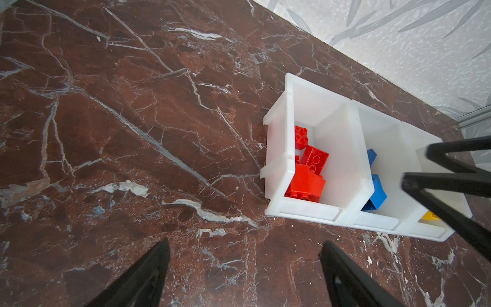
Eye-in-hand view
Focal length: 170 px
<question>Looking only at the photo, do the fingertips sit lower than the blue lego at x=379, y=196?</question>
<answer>Yes.</answer>
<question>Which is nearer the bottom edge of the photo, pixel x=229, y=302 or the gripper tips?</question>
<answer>Pixel x=229, y=302 is nearer the bottom of the photo than the gripper tips.</answer>
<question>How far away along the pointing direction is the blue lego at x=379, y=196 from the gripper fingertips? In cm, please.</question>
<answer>14.6 cm ahead.</answer>
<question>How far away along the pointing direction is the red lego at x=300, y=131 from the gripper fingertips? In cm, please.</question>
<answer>21.7 cm ahead.</answer>
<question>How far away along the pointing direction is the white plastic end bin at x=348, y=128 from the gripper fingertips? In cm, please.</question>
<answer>18.0 cm ahead.</answer>
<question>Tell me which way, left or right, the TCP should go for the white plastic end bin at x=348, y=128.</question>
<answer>Confirmed: right.</answer>
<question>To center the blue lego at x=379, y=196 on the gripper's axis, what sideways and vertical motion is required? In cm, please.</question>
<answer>Move the gripper 21.1 cm right and 8.9 cm down.</answer>
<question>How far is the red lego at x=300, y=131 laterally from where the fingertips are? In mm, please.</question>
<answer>From here, 99 mm right.</answer>
